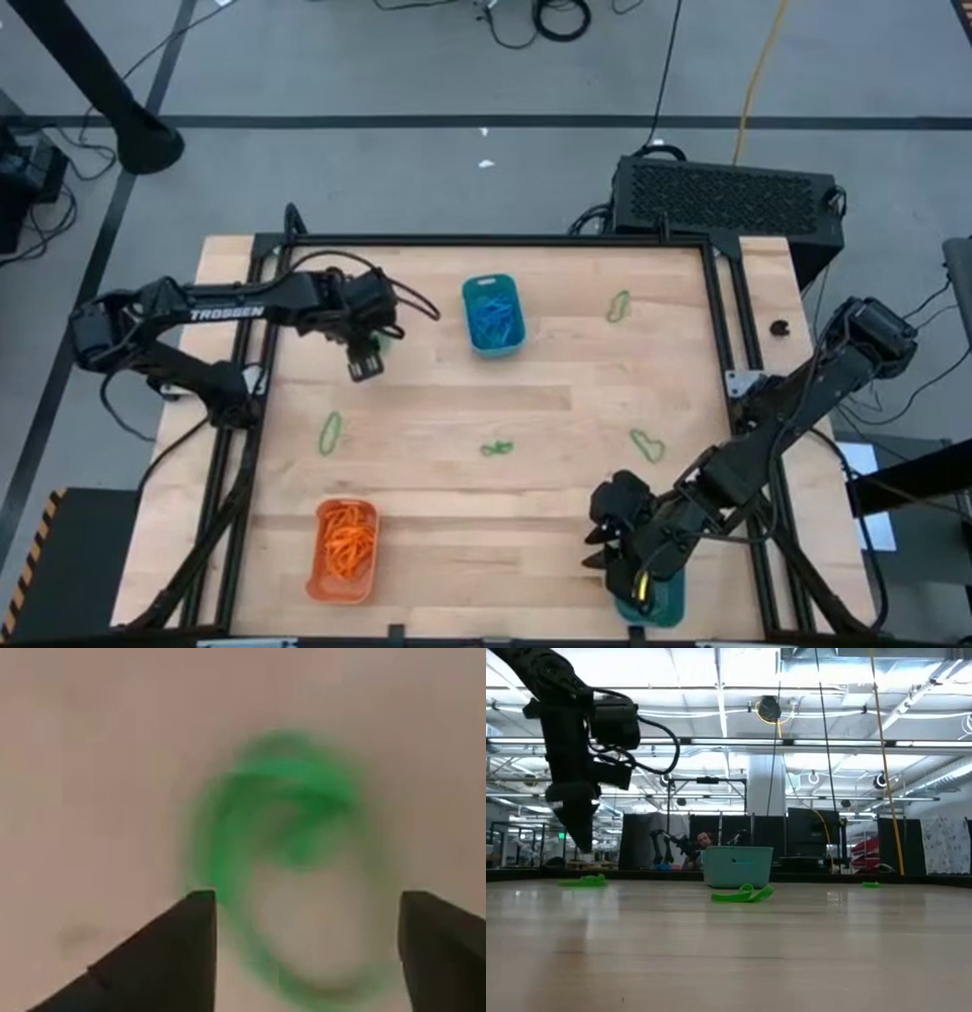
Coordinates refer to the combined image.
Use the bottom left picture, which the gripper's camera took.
Operator: Quick one: depth of pixel (x=6, y=908)? Reply in plain English.
Robot: The estimated depth of pixel (x=6, y=908) from the camera is 17.4 cm.
Operator: Camera-to-pixel (x=483, y=805) range? Reply in plain English.
Robot: The camera sees pixel (x=483, y=805) at a depth of 14.5 cm.
Operator: Say the depth of pixel (x=270, y=662). Reply in plain English.
Robot: In camera coordinates, pixel (x=270, y=662) has a depth of 15.1 cm.
Operator: Compute the norm of the vector from pixel (x=270, y=662) to pixel (x=116, y=679). Reply in plain English.
Robot: The estimated distance from pixel (x=116, y=679) to pixel (x=270, y=662) is 3.9 cm.
Operator: Checking: how far is pixel (x=31, y=891) from my camera right now? Reply in plain English.
Robot: The picture puts pixel (x=31, y=891) at a depth of 17.2 cm.
Operator: What's the z-distance of pixel (x=275, y=931) from the camera? Reply in plain English.
Robot: Pixel (x=275, y=931) lies at roughly 15.9 cm from the camera.
Operator: Depth reading at pixel (x=80, y=896)? Reply in plain English.
Robot: The camera sees pixel (x=80, y=896) at a depth of 16.9 cm.
Operator: What's the distance to pixel (x=116, y=679) from the camera position? Reply in plain English.
Robot: From where the picture was taken, pixel (x=116, y=679) is about 15.9 cm away.
